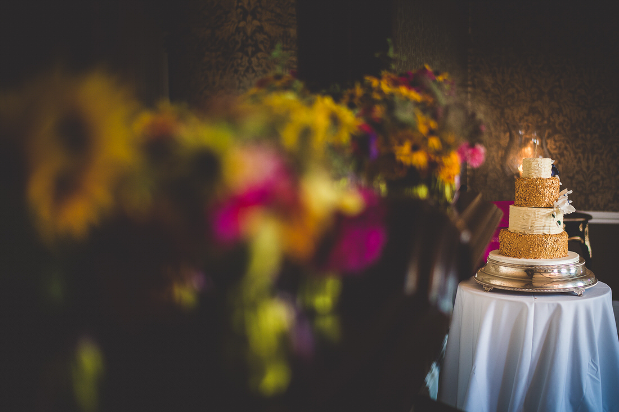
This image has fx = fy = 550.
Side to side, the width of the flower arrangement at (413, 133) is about 0.36 m.
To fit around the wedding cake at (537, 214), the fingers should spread 0.24 m.
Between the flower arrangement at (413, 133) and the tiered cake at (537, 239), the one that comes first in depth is the flower arrangement.
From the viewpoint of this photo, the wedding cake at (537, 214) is 2.03 m away.
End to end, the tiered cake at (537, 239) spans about 0.49 m.
